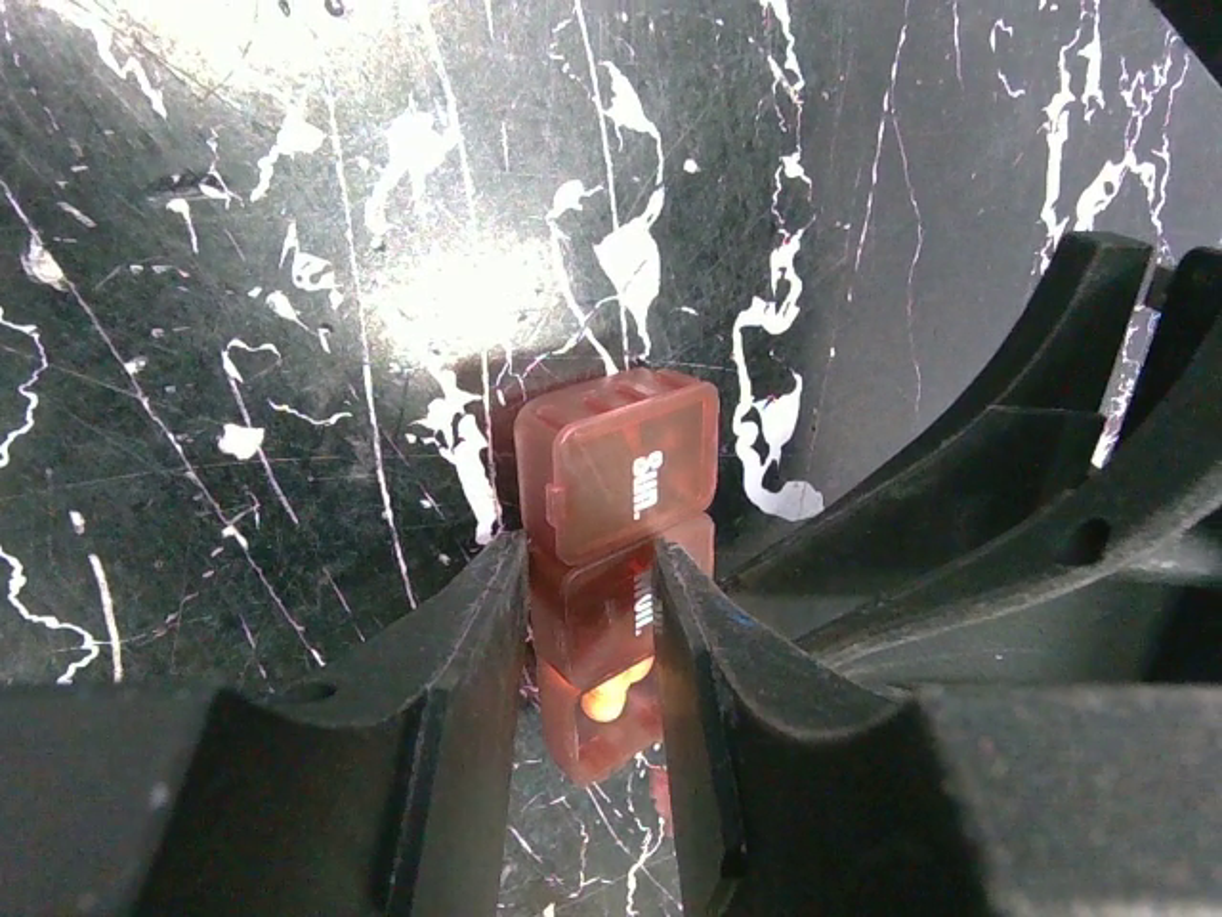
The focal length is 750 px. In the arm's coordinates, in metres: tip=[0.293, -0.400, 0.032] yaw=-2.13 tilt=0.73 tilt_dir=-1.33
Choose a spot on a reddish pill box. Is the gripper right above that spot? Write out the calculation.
Reddish pill box: at (621, 457)
Going straight down, the gripper lands at: (587, 555)
Error right in the picture ~ 0.002 m
Error up in the picture ~ 0.023 m
Picture right, in the arm's axes = (cos(yaw), sin(yaw)) = (cos(-2.13), sin(-2.13)) = (-0.531, -0.848)
Picture up, in the arm's axes = (-sin(yaw), cos(yaw)) = (0.848, -0.531)
Move = error right * picture right + error up * picture up = 0.002 * (-0.531, -0.848) + 0.023 * (0.848, -0.531) = (0.018, -0.014) m
Target = tip + move = (0.293, -0.400) + (0.018, -0.014) = (0.311, -0.414) m
Distance to move = sqrt(0.018**2 + (-0.014)**2) = 0.023 m
Lined up (within 0.02 m)? 0.023 >= 0.02, so no
